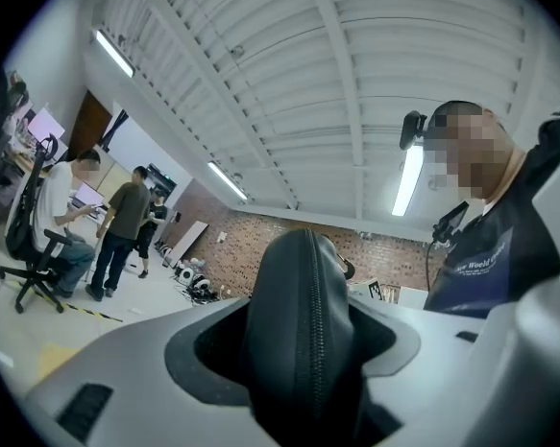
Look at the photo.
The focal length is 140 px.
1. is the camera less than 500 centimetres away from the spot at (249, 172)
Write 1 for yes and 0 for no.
1
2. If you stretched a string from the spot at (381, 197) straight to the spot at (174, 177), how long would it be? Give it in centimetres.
Approximately 875.9 centimetres.
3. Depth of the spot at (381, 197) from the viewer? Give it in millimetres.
Approximately 2021 millimetres.
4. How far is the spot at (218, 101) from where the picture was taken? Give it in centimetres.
Approximately 144.6 centimetres.
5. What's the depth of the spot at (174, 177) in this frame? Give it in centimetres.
Approximately 661.5 centimetres.
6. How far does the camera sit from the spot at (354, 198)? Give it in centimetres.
Approximately 235.3 centimetres.
